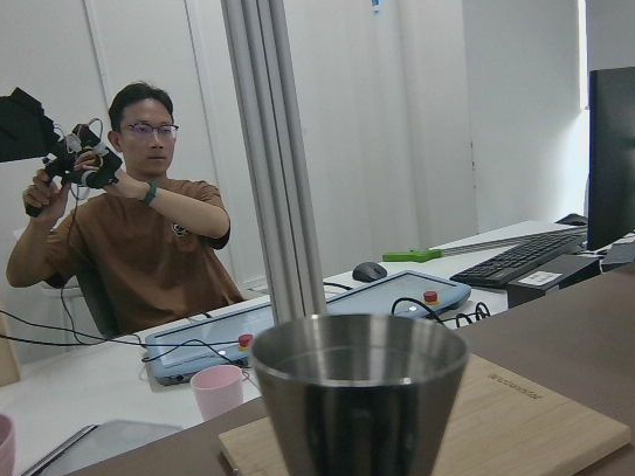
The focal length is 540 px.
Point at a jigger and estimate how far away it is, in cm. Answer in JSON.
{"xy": [358, 387], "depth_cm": 9.7}
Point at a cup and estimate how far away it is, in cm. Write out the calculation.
Location: (218, 384)
Endpoints: (195, 398), (241, 381)
Apparent size = √((241 - 195)² + (398 - 381)²) = 49 px
Real size ≈ 6.9 cm
Depth = focal length · real size / apparent size = 540 · 6.9 / 49 = 76.0 cm
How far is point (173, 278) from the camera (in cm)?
155.2
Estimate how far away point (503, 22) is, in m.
2.412
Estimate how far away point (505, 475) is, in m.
0.458
